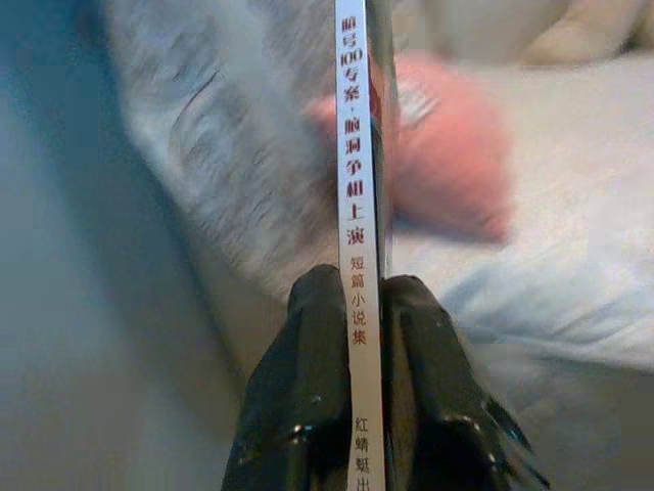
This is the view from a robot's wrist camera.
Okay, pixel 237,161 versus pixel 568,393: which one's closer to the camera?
pixel 237,161

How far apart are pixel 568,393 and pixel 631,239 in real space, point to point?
19.2 centimeters

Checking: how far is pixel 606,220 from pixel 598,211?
2.1 centimeters

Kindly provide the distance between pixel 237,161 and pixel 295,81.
16.8 centimeters

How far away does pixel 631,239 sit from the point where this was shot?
48.0 centimeters

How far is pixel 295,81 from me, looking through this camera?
49.6 centimeters

